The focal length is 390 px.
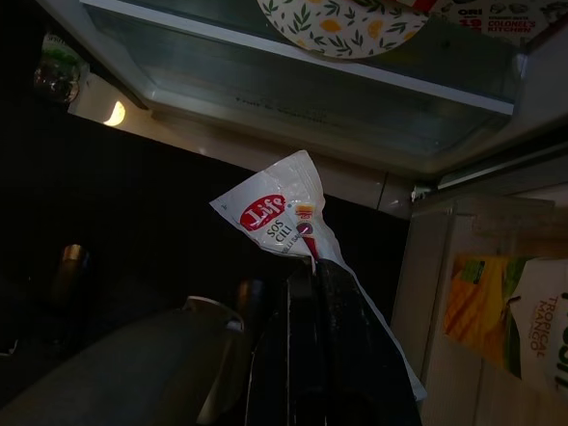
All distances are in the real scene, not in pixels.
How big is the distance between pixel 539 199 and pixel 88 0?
1.198 feet

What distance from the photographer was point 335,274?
0.097 metres

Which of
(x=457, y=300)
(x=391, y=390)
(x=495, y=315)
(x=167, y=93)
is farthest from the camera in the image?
(x=167, y=93)

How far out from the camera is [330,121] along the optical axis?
0.489m

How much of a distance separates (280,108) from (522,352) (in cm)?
38.0

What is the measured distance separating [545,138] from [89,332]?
625 mm

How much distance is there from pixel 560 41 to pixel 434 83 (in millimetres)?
85

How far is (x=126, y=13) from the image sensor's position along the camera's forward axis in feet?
1.024

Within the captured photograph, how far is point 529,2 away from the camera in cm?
25.8

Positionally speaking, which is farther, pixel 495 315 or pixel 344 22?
pixel 344 22

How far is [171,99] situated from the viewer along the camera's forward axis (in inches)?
21.12

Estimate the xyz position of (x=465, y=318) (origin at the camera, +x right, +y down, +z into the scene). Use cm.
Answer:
(12.4, 7.2, 26.6)

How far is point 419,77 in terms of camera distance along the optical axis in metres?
0.310

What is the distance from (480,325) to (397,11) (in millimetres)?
241

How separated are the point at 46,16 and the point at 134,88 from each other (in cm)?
19.2

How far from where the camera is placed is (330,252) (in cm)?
11.9

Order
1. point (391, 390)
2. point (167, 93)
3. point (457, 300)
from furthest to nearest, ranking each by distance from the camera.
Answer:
point (167, 93), point (457, 300), point (391, 390)

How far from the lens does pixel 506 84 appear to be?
0.312m

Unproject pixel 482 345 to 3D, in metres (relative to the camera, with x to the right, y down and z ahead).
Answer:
(0.122, 0.081, 0.238)

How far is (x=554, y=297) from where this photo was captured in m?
0.175

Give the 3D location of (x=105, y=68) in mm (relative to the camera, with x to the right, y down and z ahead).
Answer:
(-198, -160, 426)

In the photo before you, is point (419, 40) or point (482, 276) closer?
point (482, 276)

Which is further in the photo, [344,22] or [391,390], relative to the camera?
[344,22]
